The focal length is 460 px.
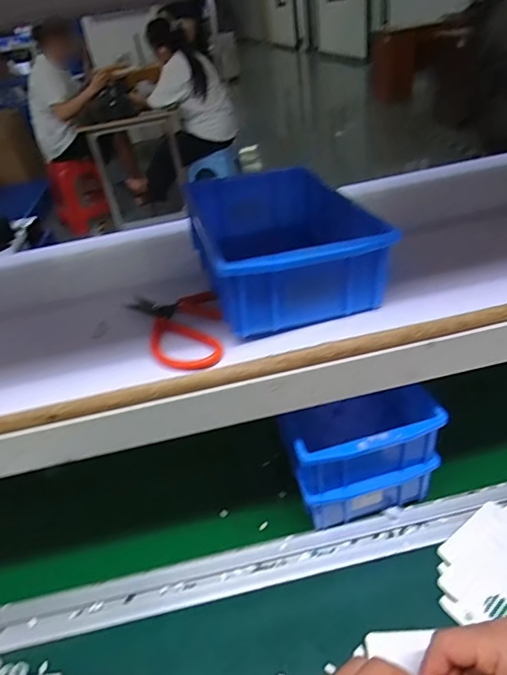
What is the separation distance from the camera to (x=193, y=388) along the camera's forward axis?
1.095ft

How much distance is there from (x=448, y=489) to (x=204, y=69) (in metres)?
2.343

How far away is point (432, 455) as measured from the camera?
17.00 inches

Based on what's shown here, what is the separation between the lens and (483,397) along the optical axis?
29.71 inches

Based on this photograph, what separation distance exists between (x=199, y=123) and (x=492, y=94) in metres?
1.649

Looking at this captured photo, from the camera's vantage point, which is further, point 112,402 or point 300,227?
point 300,227

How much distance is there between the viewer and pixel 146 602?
1.418 ft

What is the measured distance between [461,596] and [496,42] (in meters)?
1.319

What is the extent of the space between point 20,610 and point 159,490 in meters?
0.216

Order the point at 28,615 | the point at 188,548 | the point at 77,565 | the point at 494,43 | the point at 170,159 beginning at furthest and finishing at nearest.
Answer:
the point at 170,159, the point at 494,43, the point at 188,548, the point at 77,565, the point at 28,615

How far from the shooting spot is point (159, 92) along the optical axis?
2.421 m

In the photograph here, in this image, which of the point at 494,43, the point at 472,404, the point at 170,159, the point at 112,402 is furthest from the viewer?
the point at 170,159

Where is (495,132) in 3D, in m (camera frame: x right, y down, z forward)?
(0.682, -0.577, 1.310)

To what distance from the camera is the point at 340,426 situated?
49.7 cm

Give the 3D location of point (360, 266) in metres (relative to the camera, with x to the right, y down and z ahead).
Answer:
(0.076, -0.051, 0.331)

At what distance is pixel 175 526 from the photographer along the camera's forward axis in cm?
63.5

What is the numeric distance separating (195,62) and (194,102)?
18.4 centimetres

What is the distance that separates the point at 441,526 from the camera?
45.7cm

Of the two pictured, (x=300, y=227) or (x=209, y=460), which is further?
(x=209, y=460)

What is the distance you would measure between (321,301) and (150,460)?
1.320 ft

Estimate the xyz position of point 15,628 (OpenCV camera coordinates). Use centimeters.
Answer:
(-22.1, 27.0, 43.1)

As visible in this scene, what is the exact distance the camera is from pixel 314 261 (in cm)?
31.0

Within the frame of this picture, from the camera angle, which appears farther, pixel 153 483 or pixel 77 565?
pixel 153 483
